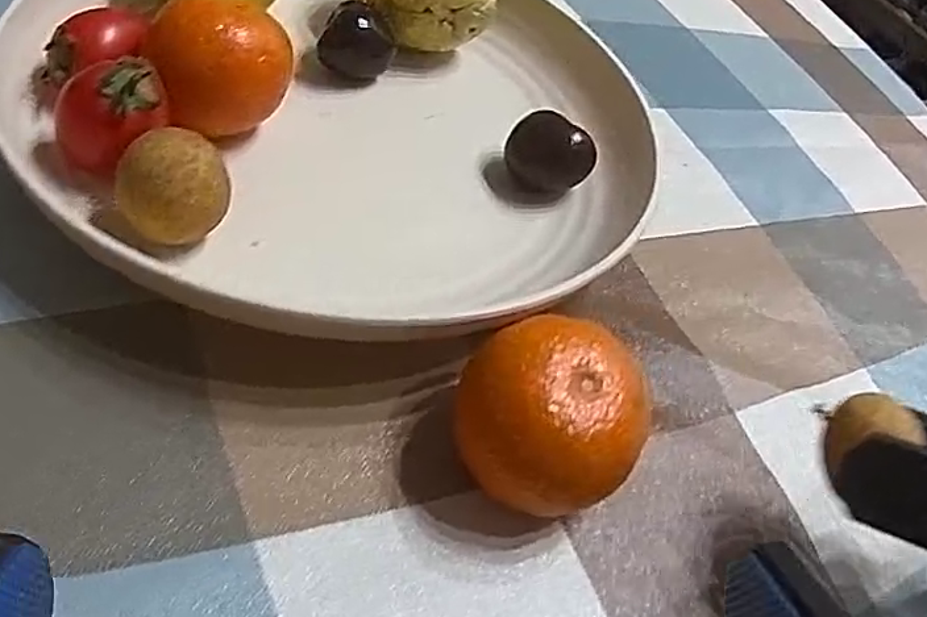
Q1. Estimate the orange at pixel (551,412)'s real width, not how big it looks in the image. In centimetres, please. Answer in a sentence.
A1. It's about 4.1 centimetres across.

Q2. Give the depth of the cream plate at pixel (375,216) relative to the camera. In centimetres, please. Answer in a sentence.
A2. That's 21.6 centimetres.

